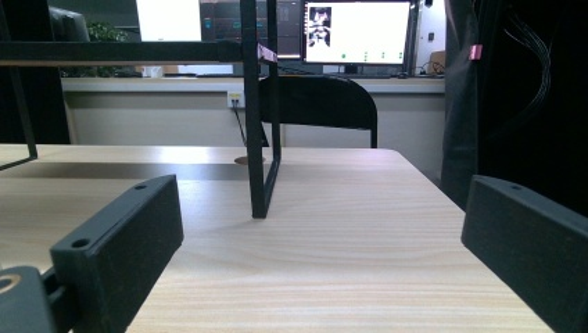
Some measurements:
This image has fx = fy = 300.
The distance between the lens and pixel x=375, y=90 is 1.5 m.
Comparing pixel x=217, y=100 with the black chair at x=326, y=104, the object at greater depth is pixel x=217, y=100.
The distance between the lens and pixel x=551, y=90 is 1.0 m.
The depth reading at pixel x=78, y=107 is 1.6 m.
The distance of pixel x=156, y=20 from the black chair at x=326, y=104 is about 3.7 m.
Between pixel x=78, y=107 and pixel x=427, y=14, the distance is 3.9 m.
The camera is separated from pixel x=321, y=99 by 1.0 m.
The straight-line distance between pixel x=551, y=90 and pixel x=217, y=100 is 1.4 m.
